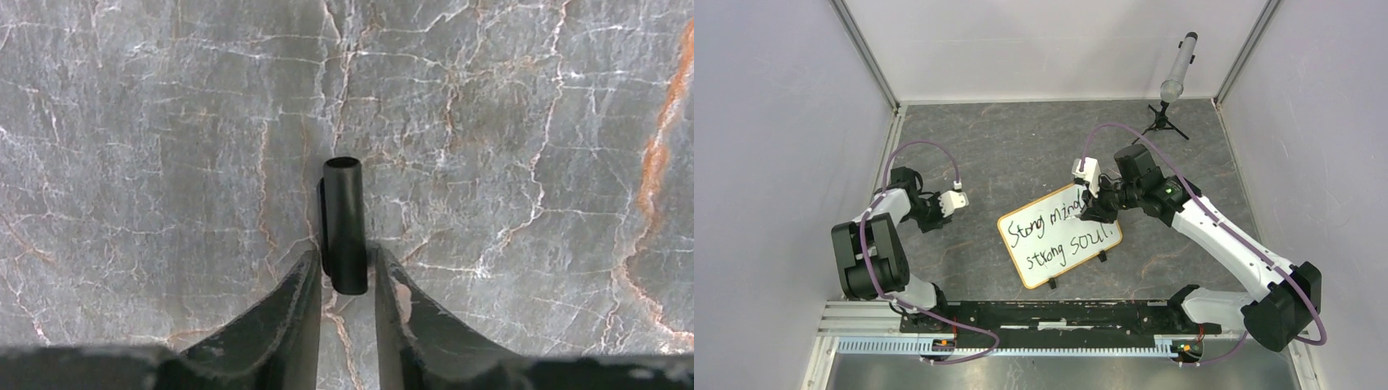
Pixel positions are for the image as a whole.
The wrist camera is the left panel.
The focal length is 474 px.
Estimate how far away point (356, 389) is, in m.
0.177
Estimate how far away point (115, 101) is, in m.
0.139
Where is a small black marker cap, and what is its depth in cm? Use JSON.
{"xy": [343, 211], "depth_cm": 13.5}
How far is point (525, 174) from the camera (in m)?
0.133
